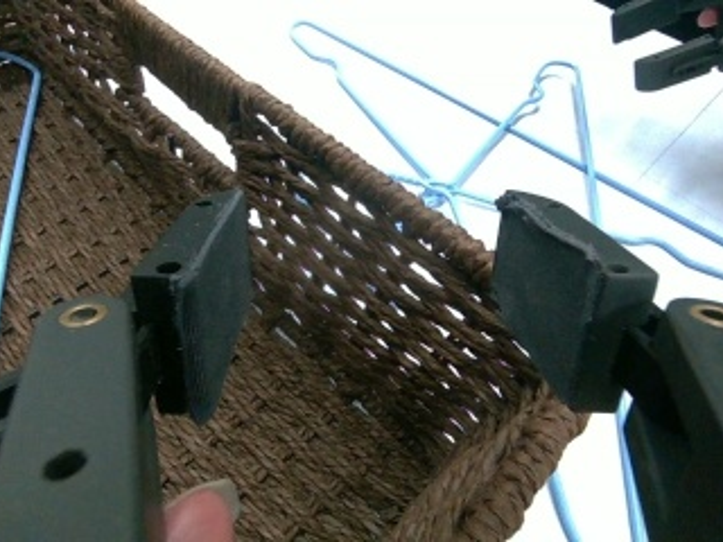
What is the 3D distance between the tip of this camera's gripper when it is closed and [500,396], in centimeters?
8.0

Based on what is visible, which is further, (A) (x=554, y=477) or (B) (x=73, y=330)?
(A) (x=554, y=477)

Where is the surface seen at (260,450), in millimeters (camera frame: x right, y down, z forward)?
(-43, 77, 207)

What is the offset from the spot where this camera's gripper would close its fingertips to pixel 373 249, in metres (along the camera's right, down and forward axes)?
(0.004, -0.003, 0.061)

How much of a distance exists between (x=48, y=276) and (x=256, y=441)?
0.13 meters

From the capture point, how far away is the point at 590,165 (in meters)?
0.37

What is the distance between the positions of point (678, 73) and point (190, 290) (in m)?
0.35

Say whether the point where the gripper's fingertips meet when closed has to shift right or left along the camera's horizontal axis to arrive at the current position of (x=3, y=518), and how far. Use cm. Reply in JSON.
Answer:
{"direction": "left", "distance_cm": 3.3}

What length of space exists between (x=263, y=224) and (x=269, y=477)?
0.11 meters

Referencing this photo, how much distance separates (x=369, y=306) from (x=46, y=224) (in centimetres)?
18.8

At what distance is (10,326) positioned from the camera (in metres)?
0.22

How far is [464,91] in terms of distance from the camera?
40.7 cm

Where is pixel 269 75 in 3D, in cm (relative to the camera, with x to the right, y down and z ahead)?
(-7.1, -15.1, 37.4)

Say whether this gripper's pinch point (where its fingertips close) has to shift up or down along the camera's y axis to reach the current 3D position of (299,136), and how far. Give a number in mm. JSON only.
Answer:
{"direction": "up", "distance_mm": 41}

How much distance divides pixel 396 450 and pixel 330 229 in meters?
0.10

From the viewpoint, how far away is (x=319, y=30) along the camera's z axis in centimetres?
42.6

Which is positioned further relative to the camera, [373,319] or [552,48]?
[552,48]

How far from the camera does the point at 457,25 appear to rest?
18.60 inches

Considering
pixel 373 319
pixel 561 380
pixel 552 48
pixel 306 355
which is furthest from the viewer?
pixel 552 48

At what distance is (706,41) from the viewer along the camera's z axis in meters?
0.30

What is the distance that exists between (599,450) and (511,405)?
12.0cm

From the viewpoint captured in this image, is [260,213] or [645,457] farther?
[260,213]

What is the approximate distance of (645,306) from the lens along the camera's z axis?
0.262 ft

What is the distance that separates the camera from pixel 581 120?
0.41 metres

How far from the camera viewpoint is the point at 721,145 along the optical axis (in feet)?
1.38

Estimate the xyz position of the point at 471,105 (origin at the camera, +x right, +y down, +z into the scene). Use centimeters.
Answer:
(8.7, -13.3, 39.6)

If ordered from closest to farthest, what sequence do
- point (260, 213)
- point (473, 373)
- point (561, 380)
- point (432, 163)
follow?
point (561, 380)
point (473, 373)
point (260, 213)
point (432, 163)
